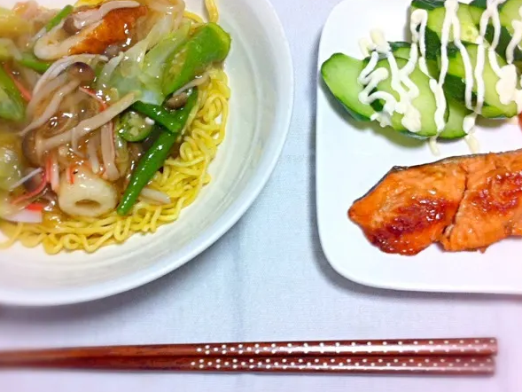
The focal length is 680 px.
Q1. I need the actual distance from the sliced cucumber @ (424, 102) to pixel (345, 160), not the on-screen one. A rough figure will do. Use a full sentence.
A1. In the real scene, the sliced cucumber @ (424, 102) and pixel (345, 160) are separated by 4 centimeters, point to point.

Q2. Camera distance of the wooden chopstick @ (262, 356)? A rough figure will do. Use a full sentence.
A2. The depth of the wooden chopstick @ (262, 356) is 28 centimeters.

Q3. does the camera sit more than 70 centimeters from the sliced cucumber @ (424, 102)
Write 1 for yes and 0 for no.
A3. 0

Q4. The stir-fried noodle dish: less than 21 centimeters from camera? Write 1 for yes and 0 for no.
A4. 0

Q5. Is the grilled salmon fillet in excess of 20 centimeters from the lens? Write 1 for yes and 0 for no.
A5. 1

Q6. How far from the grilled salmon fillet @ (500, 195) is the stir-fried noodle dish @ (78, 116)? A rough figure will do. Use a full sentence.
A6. A string stretched from the stir-fried noodle dish @ (78, 116) to the grilled salmon fillet @ (500, 195) would measure 19 centimeters.

